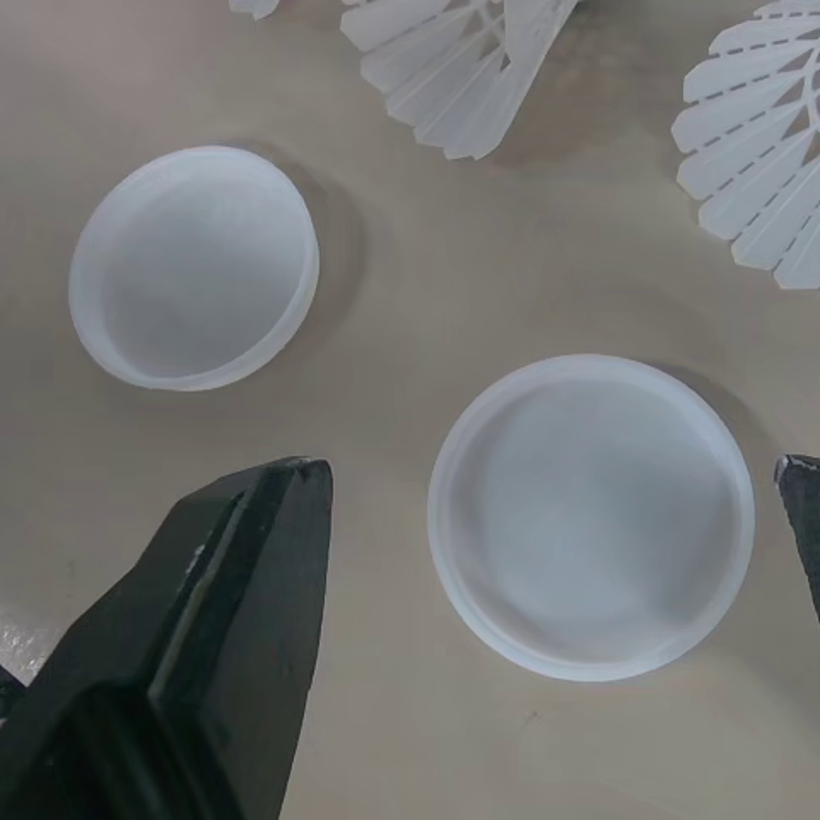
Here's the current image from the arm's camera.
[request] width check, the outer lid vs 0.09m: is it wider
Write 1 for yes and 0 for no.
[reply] 0
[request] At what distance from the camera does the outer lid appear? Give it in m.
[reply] 0.138m
